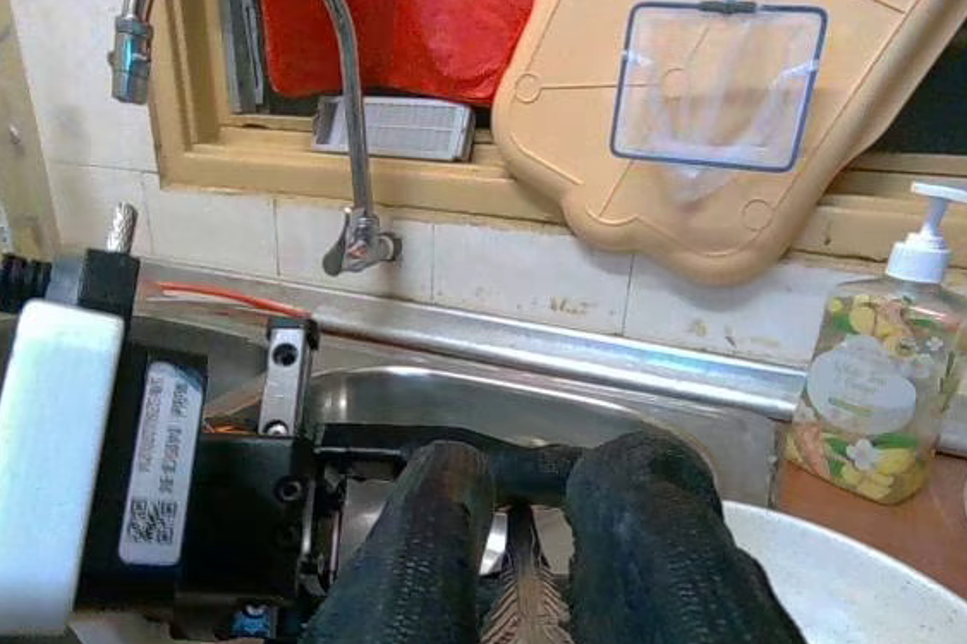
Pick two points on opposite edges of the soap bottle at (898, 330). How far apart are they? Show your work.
Physical size: about 18.1 cm
Opposite edges: (841, 486), (951, 188)
Apparent size = sqrt((951 - 841)^2 + (486 - 188)^2) = 318 px
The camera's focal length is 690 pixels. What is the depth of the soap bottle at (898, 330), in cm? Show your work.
Depth = focal length * physical size / apparent size = 690 * 18.1 / 318 = 39.3 cm
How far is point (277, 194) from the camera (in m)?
0.719
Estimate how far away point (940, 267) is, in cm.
39.1
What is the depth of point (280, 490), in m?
0.153
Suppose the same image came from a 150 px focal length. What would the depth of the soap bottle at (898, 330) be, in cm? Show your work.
Depth = focal length * physical size / apparent size = 150 * 18.1 / 318 = 8.5 cm
